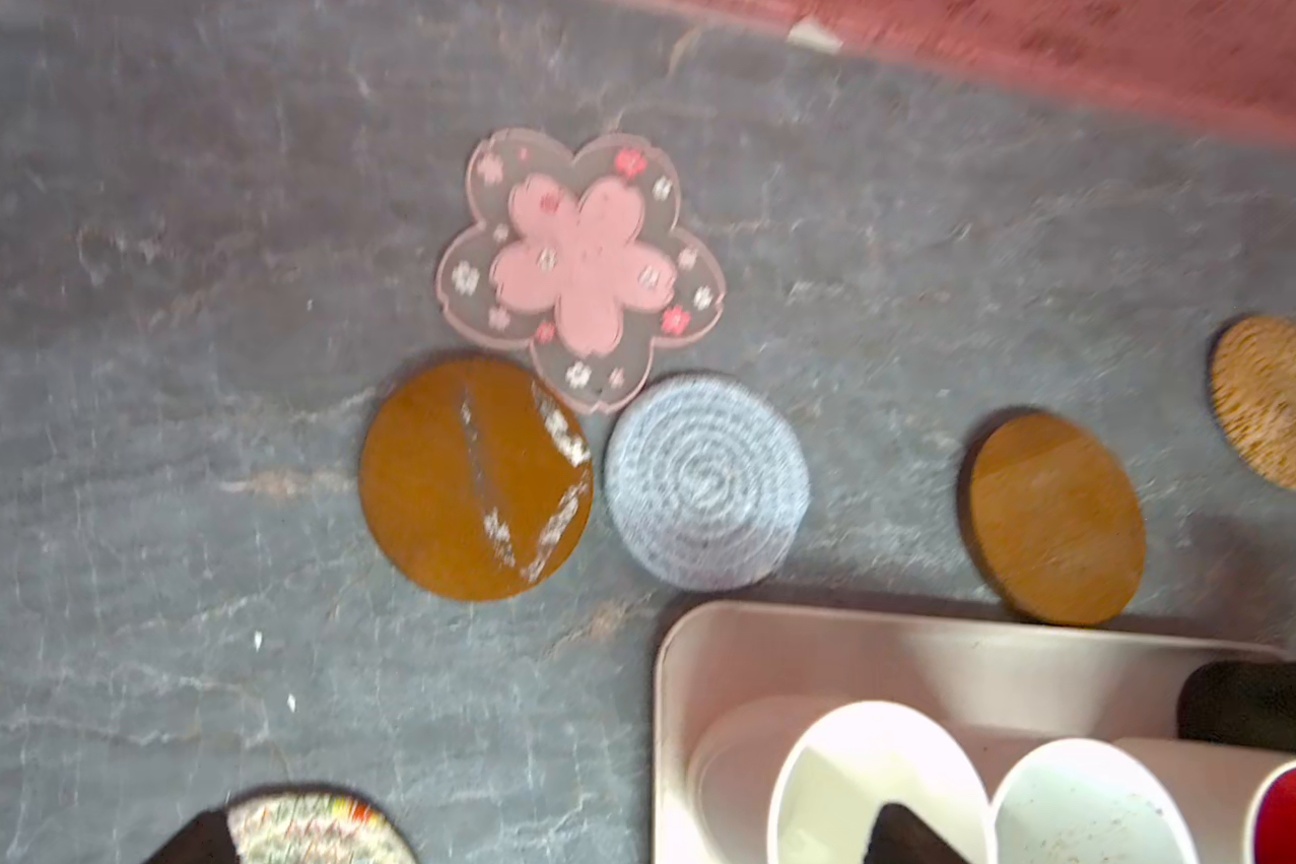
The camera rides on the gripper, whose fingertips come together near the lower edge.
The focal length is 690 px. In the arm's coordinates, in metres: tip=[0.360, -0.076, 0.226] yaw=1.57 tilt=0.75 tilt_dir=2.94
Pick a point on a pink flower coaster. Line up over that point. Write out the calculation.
Pink flower coaster: pixel (573, 273)
Going straight down, the gripper lands at: (460, 713)
Error right in the picture ≈ 0.053 m
Error up in the picture ≈ 0.207 m
Picture right, in the arm's axes = (cos(yaw), sin(yaw)) = (cos(1.57), sin(1.57)) = (0.001, 1.000)
Picture up, in the arm's axes = (-sin(yaw), cos(yaw)) = (-1.000, 0.001)
Move = error right × picture right + error up × picture up = 0.053 × (0.001, 1.000) + 0.207 × (-1.000, 0.001) = (-0.207, 0.053) m
Goal = tip + move = (0.360, -0.076) + (-0.207, 0.053) = (0.153, -0.023) m
Distance to move = √((-0.207)² + 0.053²) = 0.214 m
Lined up already (within 0.02 m)? 0.214 ≥ 0.02, so no
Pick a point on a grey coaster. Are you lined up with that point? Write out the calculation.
Grey coaster: pixel (702, 459)
Going straight down, the gripper lands at: (460, 713)
Error right in the picture ≈ 0.120 m
Error up in the picture ≈ 0.114 m
Picture right, in the arm's axes = (cos(yaw), sin(yaw)) = (cos(1.57), sin(1.57)) = (0.001, 1.000)
Picture up, in the arm's axes = (-sin(yaw), cos(yaw)) = (-1.000, 0.001)
Move = error right × picture right + error up × picture up = 0.120 × (0.001, 1.000) + 0.114 × (-1.000, 0.001) = (-0.114, 0.120) m
Goal = tip + move = (0.360, -0.076) + (-0.114, 0.120) = (0.246, 0.044) m
Distance to move = √((-0.114)² + 0.120²) = 0.166 m
Lined up (within 0.02 m)? 0.166 ≥ 0.02, so no
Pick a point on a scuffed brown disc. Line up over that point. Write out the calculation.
Scuffed brown disc: pixel (472, 455)
Going straight down, the gripper lands at: (460, 713)
Error right in the picture ≈ 0.002 m
Error up in the picture ≈ 0.109 m
Picture right, in the arm's axes = (cos(yaw), sin(yaw)) = (cos(1.57), sin(1.57)) = (0.001, 1.000)
Picture up, in the arm's axes = (-sin(yaw), cos(yaw)) = (-1.000, 0.001)
Move = error right × picture right + error up × picture up = 0.002 × (0.001, 1.000) + 0.109 × (-1.000, 0.001) = (-0.109, 0.002) m
Goal = tip + move = (0.360, -0.076) + (-0.109, 0.002) = (0.251, -0.074) m
Distance to move = √((-0.109)² + 0.002²) = 0.109 m
Lined up already (within 0.02 m)? 0.109 ≥ 0.02, so no
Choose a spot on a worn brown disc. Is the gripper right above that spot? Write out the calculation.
Worn brown disc: pixel (1054, 527)
Going straight down, the gripper lands at: (460, 713)
Error right in the picture ≈ 0.318 m
Error up in the picture ≈ 0.086 m
Picture right, in the arm's axes = (cos(yaw), sin(yaw)) = (cos(1.57), sin(1.57)) = (0.001, 1.000)
Picture up, in the arm's axes = (-sin(yaw), cos(yaw)) = (-1.000, 0.001)
Move = error right × picture right + error up × picture up = 0.318 × (0.001, 1.000) + 0.086 × (-1.000, 0.001) = (-0.086, 0.318) m
Goal = tip + move = (0.360, -0.076) + (-0.086, 0.318) = (0.274, 0.242) m
Distance to move = √((-0.086)² + 0.318²) = 0.329 m
Lined up (within 0.02 m)? 0.329 ≥ 0.02, so no
